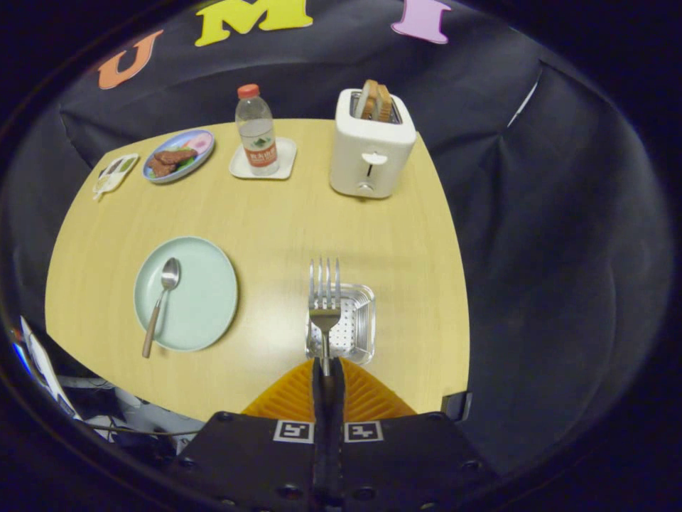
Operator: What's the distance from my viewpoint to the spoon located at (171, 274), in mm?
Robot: 311 mm
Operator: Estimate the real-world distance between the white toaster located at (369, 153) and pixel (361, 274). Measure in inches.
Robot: 9 in
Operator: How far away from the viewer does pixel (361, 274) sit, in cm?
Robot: 37 cm
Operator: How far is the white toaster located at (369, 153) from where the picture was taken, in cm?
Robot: 31 cm
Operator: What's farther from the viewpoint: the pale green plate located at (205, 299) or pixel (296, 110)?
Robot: pixel (296, 110)
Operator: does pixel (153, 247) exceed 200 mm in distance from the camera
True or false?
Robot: true
